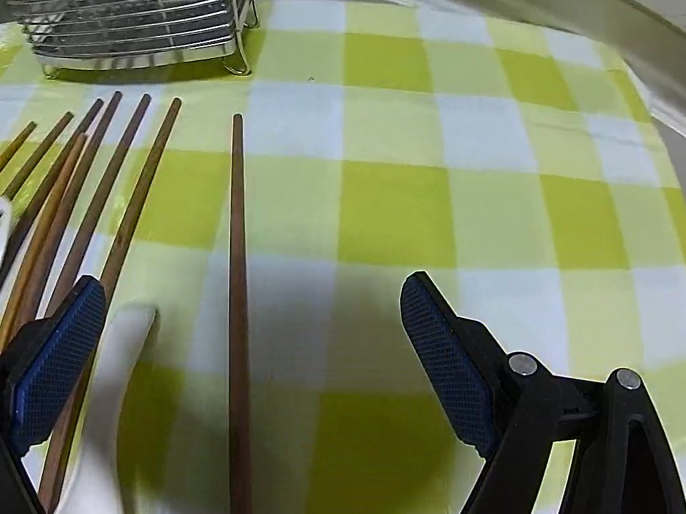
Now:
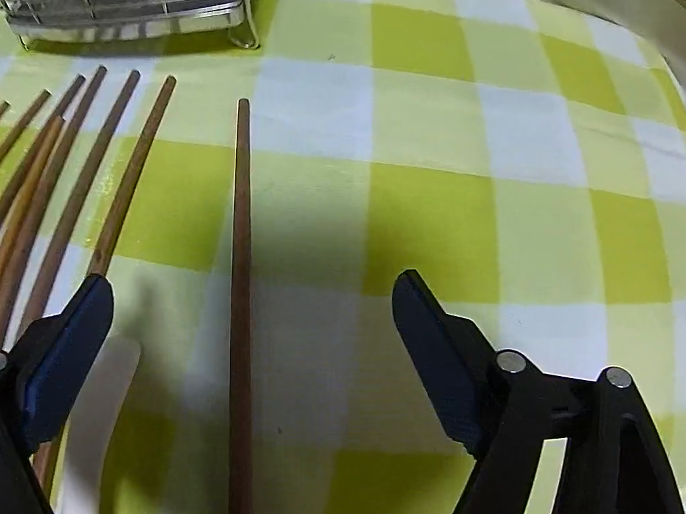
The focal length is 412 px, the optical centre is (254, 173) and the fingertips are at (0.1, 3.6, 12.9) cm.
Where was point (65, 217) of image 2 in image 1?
[90, 213]
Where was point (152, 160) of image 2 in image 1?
[163, 165]
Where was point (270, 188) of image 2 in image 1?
[261, 184]
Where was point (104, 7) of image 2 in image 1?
[118, 40]
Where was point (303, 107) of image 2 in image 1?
[287, 120]
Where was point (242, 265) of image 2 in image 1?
[238, 250]
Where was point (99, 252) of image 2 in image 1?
[120, 238]
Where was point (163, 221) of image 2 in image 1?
[172, 213]
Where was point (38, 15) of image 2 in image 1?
[61, 47]
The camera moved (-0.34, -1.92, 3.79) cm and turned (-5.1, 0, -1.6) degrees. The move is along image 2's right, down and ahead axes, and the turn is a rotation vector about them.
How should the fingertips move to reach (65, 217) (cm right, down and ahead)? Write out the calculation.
Match in image 1: (90, 213)
Lens distortion: noticeable, but triangulation still works here
With the camera's turn undone = (90, 213) rotated by (5.1, 0, 1.6) degrees = (90, 172)
Shift in y = 172 − 217 = -45 px
Pixels from centre = 172 − 173 = -1 px
Depth = (focal length × move down − pixels from centre × move ahead) / shift = (412 × (-1.92) − (-1) × 3.79) / (-45) = (-791.04 − (-3.79)) / (-45) = -787.25 / (-45) = 17.5 cm
Right of the camera ≈ -8.7 cm
Down from the camera ≈ 2.1 cm
From the fingertips = (right, down, depth) − fingertips = (-8.7, 2.1, 17.5) − (0.1, 3.6, 12.9) = (-8.8, -1.5, 4.6) cm
Between the fingers? no
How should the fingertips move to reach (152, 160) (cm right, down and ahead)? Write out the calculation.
Match in image 1: (163, 165)
Lens distortion: small
With the camera's turn undone = (163, 165) rotated by (5.1, 0, 1.6) degrees = (163, 126)
Shift in y = 126 − 160 = -34 px
Pixels from centre = 126 − 173 = -47 px
Depth = (focal length × move down − pixels from centre × move ahead) / shift = (412 × (-1.92) − (-47) × 3.79) / (-34) = (-791.04 − (-178.13)) / (-34) = -612.91 / (-34) = 18.0 cm
Right of the camera = (x − centre x) × depth / focal length = (152 − 254) × 18.0 / 412 = -4.5 cm
Down from the camera = (y − centre y) × depth / focal length = (160 − 173) × 18.0 / 412 = -0.6 cm
From the fingertips = (right, down, depth) − fingertips = (-4.5, -0.6, 18.0) − (0.1, 3.6, 12.9) = (-4.6, -4.2, 5.1) cm
Between the fingers? no
